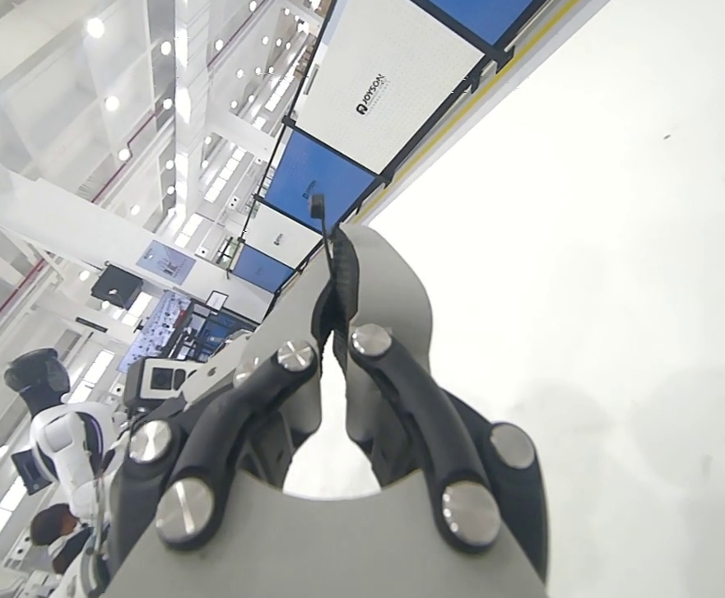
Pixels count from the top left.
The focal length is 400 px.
[request] Who's farther from the camera here, the spot at pixel column 695, row 181 or the spot at pixel column 204, row 285?
[reply] spot at pixel column 204, row 285
[request] Which of these is closer to the viewer: the spot at pixel column 653, row 37 or the spot at pixel column 55, row 448?
[reply] spot at pixel column 653, row 37
[request] In this picture, how far from the camera is the spot at pixel column 522, row 44, in m?
[reply] 1.94
[request] The spot at pixel column 287, row 48 is how far from the camera, in m?
[reply] 6.48
[request] Could you estimate how far the spot at pixel column 412, row 2 is from the camera, in m?
[reply] 1.95
[request] If you measured straight from the spot at pixel column 287, row 48 to the spot at pixel column 55, row 448 with a ruler, what would you get, in m?
[reply] 7.40
